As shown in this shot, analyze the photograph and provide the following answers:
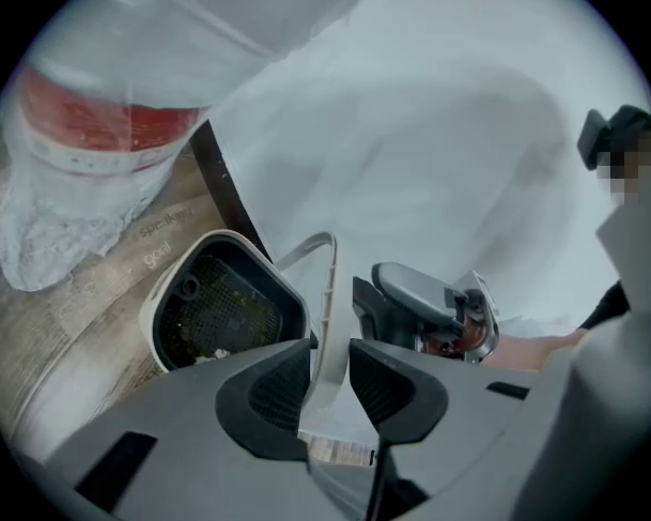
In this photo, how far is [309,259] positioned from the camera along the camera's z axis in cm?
39.1

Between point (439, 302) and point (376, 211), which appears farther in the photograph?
point (376, 211)

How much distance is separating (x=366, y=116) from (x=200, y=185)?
15.58 inches

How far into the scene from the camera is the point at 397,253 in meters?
0.333

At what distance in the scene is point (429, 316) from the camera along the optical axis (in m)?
0.125

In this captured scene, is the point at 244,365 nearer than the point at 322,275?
Yes

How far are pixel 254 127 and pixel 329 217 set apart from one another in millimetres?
250

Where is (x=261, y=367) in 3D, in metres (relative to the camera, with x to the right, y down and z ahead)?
(-0.028, 0.047, 0.060)

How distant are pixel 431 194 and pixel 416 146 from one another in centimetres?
9.1

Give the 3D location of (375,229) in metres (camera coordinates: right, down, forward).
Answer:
(0.103, -0.064, 0.319)

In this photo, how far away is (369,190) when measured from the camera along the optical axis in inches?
11.24

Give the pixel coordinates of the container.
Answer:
(223,308)

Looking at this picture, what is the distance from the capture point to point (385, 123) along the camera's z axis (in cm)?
22.0

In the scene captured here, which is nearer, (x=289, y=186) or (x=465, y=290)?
(x=465, y=290)

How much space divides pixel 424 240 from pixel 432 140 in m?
0.191

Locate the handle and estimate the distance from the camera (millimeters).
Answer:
(326, 302), 101 millimeters

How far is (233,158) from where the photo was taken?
30.4cm

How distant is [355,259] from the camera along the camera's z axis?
1.190 ft

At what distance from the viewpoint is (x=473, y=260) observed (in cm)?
29.4
